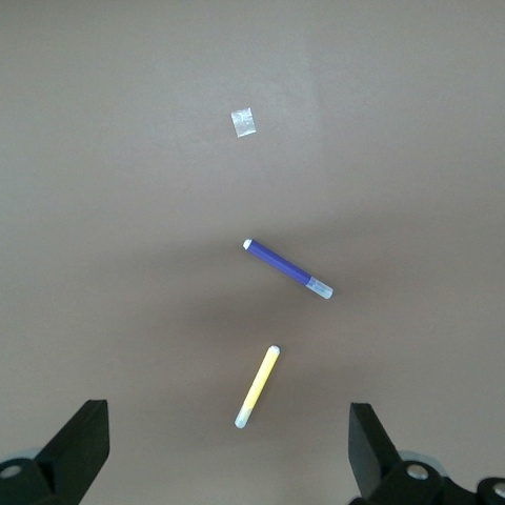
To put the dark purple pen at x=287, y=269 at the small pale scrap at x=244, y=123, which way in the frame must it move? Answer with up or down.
up
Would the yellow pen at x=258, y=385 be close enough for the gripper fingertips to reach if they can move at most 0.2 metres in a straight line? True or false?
false
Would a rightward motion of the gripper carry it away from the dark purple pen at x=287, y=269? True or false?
false
